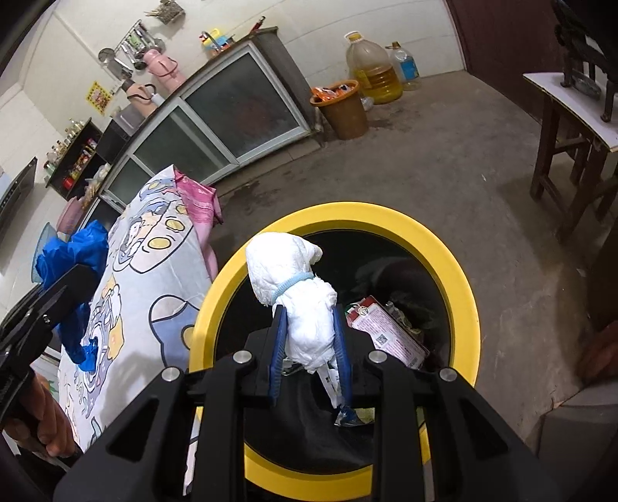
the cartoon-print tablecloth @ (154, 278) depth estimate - 304mm.
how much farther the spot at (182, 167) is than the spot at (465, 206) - 648mm.
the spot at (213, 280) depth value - 428mm.
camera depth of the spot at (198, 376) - 71mm.
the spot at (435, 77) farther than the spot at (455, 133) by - 314mm.
